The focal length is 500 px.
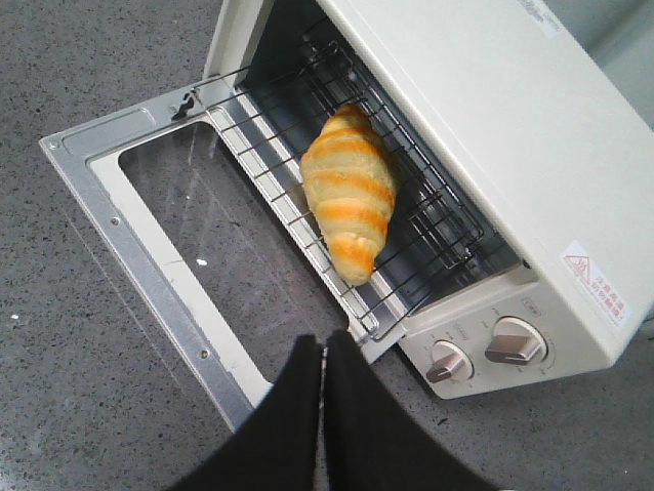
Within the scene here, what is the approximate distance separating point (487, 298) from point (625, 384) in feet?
1.12

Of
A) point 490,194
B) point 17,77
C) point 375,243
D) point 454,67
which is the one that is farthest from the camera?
point 17,77

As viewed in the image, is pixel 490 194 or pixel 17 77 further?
pixel 17 77

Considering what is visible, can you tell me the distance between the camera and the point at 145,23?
1.650 feet

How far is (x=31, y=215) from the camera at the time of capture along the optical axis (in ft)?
1.27

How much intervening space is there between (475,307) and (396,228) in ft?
0.49

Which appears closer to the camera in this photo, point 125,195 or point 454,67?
point 454,67

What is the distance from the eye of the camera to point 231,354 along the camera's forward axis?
370 mm

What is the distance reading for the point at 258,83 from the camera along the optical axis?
1.547 ft

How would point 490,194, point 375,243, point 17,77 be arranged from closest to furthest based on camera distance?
point 490,194 < point 375,243 < point 17,77

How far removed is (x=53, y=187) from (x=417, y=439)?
1.342 feet

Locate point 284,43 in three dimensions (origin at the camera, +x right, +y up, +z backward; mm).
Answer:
(-38, 179, -442)

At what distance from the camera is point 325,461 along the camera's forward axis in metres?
0.10

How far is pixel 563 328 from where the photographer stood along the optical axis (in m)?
0.30

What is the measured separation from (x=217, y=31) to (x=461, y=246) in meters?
0.30

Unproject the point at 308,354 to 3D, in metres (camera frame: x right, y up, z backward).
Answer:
(-0.004, -0.022, -0.100)

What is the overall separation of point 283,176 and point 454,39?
181 millimetres

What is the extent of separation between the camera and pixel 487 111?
33.7 cm

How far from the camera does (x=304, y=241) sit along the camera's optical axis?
17.11 inches

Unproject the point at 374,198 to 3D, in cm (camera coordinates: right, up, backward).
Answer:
(3.7, 3.6, -38.3)

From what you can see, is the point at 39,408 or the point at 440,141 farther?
the point at 39,408

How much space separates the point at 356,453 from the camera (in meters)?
0.07

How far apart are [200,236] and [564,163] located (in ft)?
0.96
